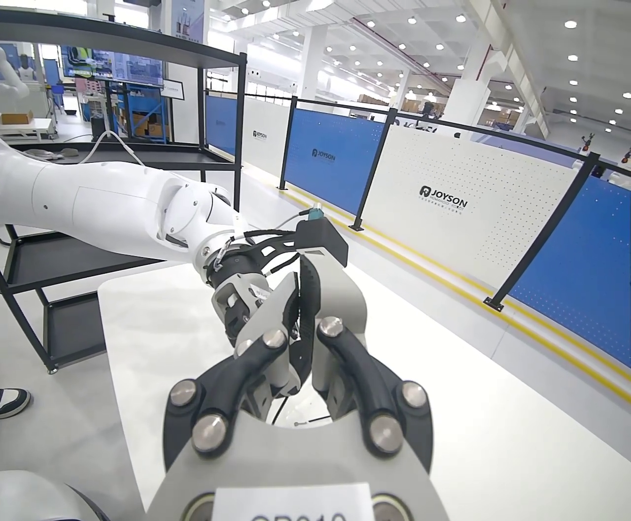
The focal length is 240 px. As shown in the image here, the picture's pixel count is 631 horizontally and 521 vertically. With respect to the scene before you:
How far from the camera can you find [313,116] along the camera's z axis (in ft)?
6.237

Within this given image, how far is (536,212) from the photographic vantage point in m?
1.218

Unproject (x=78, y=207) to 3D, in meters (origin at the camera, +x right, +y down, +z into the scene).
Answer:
(-0.246, -0.047, 0.250)

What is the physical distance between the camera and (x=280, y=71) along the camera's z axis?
4.193 metres

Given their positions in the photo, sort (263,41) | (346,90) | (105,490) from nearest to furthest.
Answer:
(105,490) → (263,41) → (346,90)

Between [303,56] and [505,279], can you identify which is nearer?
[505,279]

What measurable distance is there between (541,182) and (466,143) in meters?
0.432

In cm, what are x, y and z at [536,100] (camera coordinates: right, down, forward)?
(408.9, -269.7, 394.4)

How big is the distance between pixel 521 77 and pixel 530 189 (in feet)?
13.666

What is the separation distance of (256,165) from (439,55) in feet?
13.571

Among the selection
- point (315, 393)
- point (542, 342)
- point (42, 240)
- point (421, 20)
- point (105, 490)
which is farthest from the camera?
point (421, 20)

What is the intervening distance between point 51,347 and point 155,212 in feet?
2.981

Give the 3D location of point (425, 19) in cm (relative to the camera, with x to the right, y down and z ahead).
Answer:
(176.4, -345.8, 335.9)

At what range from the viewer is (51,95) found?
2589 mm

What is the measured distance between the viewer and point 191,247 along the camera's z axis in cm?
27.9

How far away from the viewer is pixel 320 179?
6.587ft

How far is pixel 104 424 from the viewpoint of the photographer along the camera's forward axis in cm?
67.3

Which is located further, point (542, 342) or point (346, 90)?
point (346, 90)

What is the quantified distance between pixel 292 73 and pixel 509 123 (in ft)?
12.965

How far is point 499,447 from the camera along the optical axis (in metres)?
0.326

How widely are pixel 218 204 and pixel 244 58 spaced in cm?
59.2

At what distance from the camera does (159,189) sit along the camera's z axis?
0.911 ft

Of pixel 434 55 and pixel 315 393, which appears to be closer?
pixel 315 393
